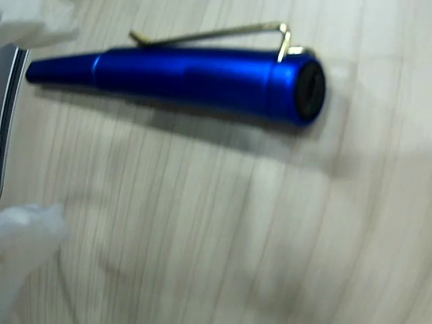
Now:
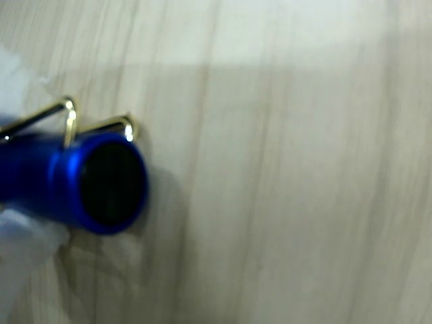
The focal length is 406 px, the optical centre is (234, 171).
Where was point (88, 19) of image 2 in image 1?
out of view
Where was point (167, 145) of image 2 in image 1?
[330, 77]
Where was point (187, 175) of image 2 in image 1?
[346, 96]
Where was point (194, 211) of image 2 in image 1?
[351, 120]
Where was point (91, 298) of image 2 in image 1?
[238, 202]
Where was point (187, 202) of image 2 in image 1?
[345, 115]
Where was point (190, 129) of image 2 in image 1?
[349, 67]
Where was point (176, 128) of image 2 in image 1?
[338, 66]
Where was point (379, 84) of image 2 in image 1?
out of view
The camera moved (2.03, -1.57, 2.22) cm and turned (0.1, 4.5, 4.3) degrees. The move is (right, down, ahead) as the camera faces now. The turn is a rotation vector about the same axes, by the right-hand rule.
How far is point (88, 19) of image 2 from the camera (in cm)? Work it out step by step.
In image 1: out of view, so can't triangulate
Estimated depth ≈ 6.5 cm
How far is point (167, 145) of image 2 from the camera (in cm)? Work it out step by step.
In image 1: (330, 77)
Lens distortion: too large to triangulate
Estimated depth ≈ 5.3 cm
